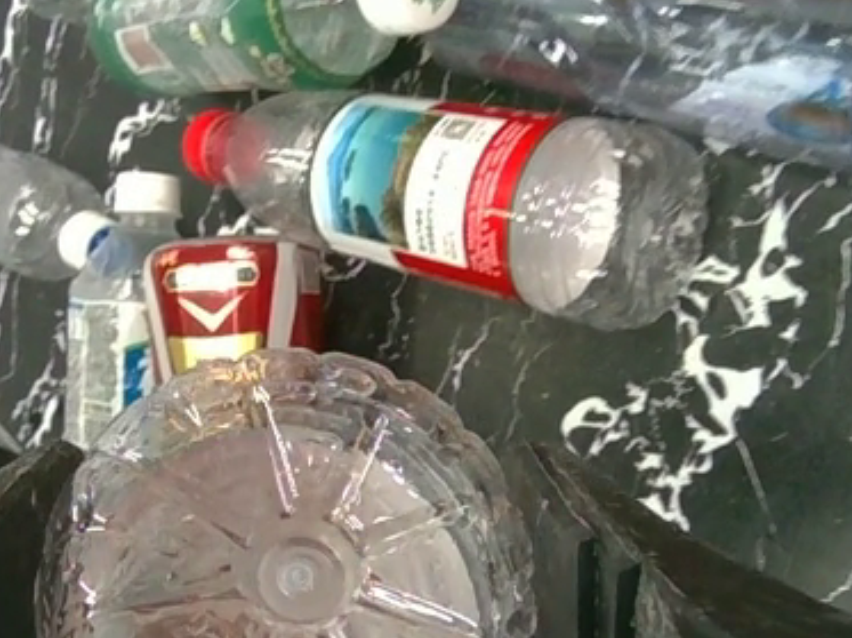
Input: Tell me if the bottle at (x=524, y=204) is wider than 30 millimetres.
Output: yes
